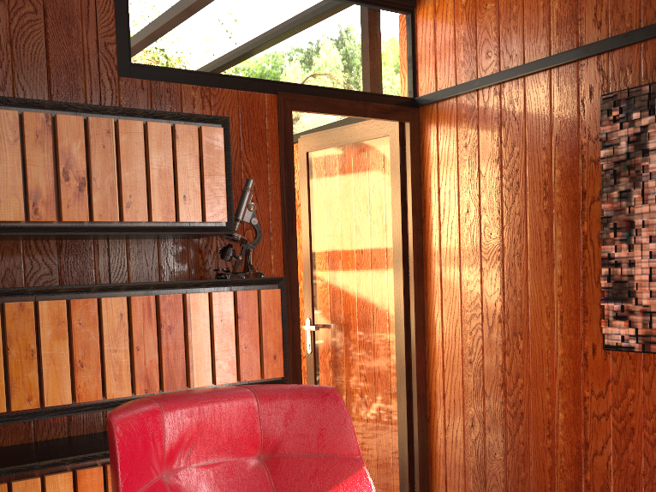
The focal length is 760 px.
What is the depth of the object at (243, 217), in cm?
268.7
